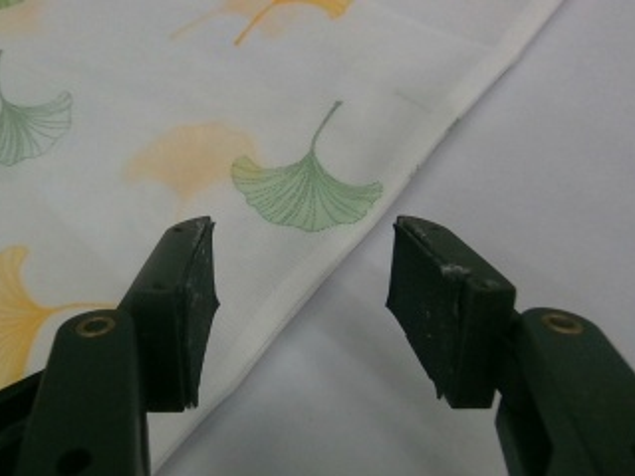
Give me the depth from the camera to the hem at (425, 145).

~16.8 cm.

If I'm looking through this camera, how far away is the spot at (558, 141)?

~16.7 cm.

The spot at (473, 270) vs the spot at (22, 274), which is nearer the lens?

The spot at (473, 270).

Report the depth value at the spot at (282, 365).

~13.4 cm.

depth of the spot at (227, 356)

~13.5 cm.

